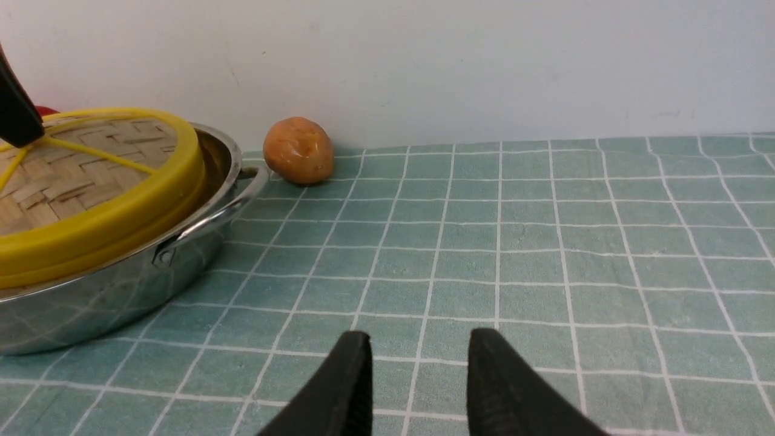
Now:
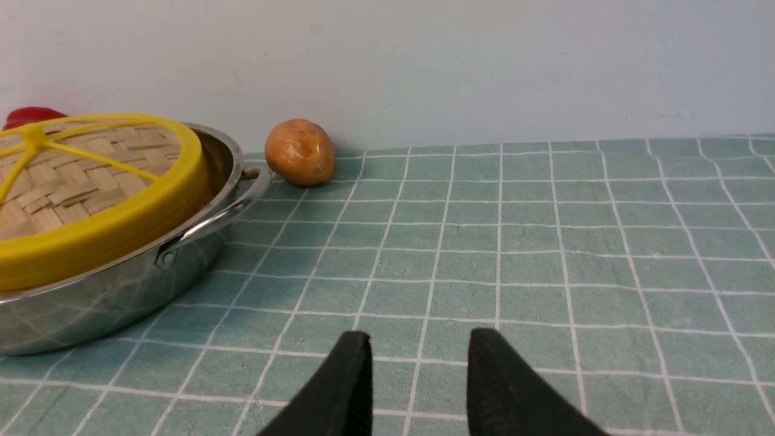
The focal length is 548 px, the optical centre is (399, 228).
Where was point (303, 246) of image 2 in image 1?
[302, 245]
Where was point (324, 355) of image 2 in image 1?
[324, 354]
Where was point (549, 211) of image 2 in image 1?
[548, 210]
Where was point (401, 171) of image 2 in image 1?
[400, 169]
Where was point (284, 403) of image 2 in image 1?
[283, 403]
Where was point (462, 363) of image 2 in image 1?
[462, 363]
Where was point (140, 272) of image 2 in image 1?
[137, 271]
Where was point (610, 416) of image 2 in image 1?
[610, 416]
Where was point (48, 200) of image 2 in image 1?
[43, 195]
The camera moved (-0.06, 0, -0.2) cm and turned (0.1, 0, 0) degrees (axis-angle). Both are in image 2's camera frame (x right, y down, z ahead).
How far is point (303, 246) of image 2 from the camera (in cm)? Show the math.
Match in image 1: (302, 245)
Lens distortion: small
Without the rotation = (302, 245) rotated by (-0.1, 0, 0) degrees = (302, 246)
Disparity in x = 302 - 303 = -1 px, too small to triangulate
Estimated depth ≈ 47.1 cm
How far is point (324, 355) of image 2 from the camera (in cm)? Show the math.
Match in image 1: (324, 354)
Lens distortion: small
Without the rotation = (324, 354) rotated by (-0.1, 0, 0) degrees = (324, 355)
Disparity in x = 324 - 324 = 0 px, too small to triangulate
Estimated depth ≈ 36.0 cm
